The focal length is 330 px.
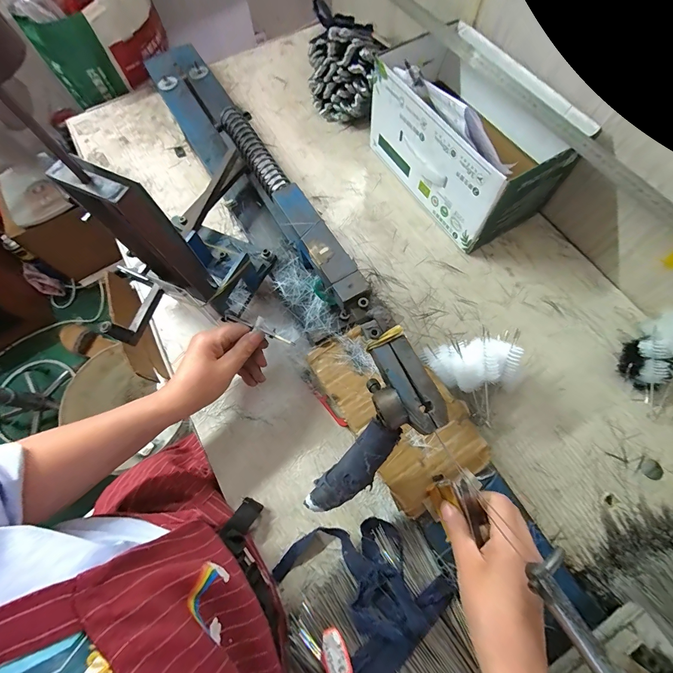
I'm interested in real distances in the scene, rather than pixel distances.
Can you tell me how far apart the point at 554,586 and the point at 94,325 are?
1.419 metres

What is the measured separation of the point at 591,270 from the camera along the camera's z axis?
487 mm

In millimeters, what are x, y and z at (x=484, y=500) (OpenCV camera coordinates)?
(137, 152, 305)

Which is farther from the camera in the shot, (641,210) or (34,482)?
(641,210)

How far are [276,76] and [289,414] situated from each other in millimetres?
659

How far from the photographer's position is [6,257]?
3.801 feet

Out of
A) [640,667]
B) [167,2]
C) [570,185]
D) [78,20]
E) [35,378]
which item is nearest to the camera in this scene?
[640,667]

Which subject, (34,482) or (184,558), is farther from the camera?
(34,482)

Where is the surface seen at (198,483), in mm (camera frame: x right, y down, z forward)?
(-167, 177, 398)

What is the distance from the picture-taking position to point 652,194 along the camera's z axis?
1.158 feet

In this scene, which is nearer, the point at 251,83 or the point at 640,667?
the point at 640,667

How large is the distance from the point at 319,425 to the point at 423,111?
0.426 metres

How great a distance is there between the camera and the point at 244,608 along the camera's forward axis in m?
0.258

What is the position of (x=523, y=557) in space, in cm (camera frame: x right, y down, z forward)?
(14.6, 17.2, 25.6)

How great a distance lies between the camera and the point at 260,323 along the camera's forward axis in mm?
394

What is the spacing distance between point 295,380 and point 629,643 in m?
0.382

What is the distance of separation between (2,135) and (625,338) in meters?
1.434

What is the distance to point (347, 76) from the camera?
21.37 inches

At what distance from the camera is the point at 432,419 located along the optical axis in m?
0.271

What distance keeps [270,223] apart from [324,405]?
27.3cm

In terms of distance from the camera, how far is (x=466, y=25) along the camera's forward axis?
1.534 ft

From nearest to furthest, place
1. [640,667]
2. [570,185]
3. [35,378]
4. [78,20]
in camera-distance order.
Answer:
[640,667], [570,185], [78,20], [35,378]

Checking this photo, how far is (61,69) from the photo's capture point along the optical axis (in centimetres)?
62.8
